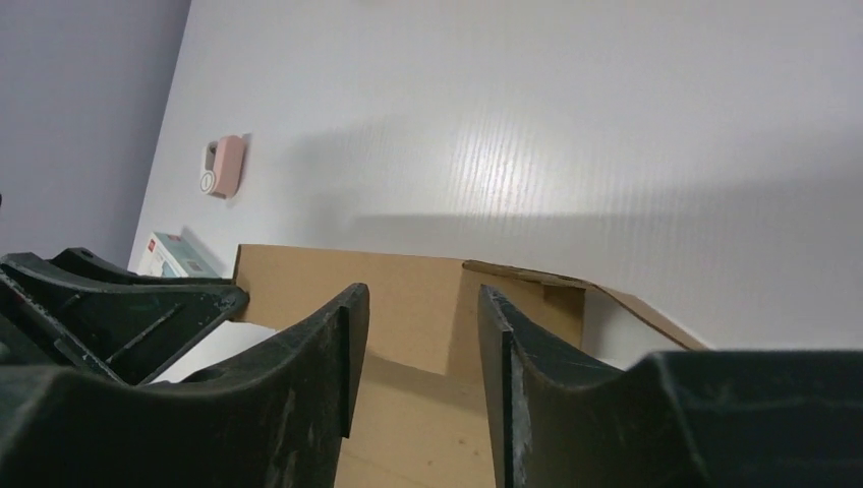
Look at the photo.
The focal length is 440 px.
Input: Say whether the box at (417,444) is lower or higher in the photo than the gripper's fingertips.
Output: lower
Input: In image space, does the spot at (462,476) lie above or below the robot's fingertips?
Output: below
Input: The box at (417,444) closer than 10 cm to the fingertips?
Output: no
